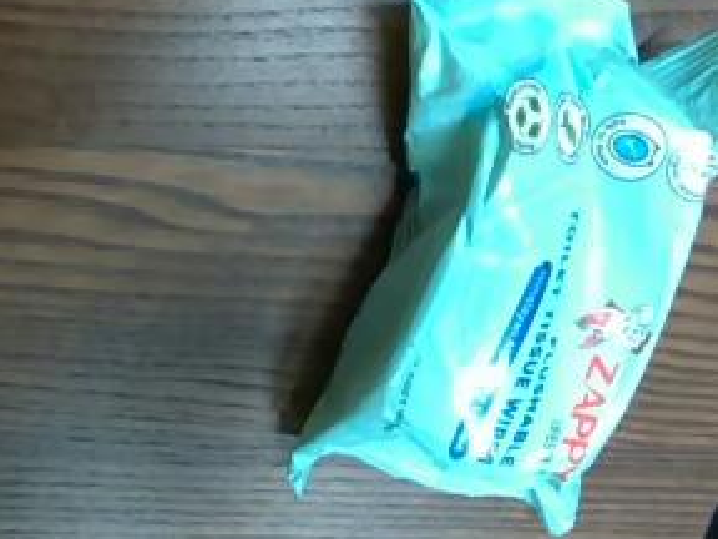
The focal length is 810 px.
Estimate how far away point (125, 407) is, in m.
0.204
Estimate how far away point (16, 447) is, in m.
0.205
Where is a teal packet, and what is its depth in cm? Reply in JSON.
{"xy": [572, 140], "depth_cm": 15.9}
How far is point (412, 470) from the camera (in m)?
0.185
